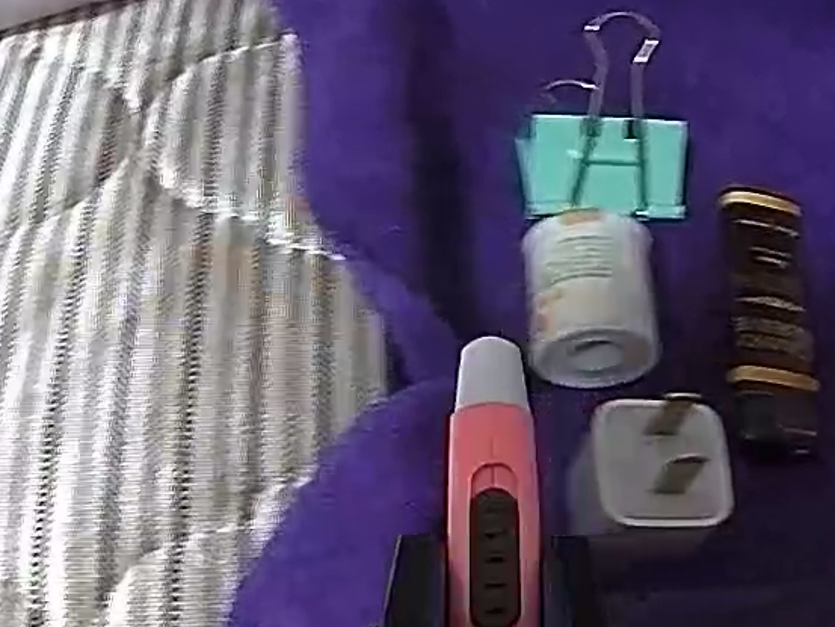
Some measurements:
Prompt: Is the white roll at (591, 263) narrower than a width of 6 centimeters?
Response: yes

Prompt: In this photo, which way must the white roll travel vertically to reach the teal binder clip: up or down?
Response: up

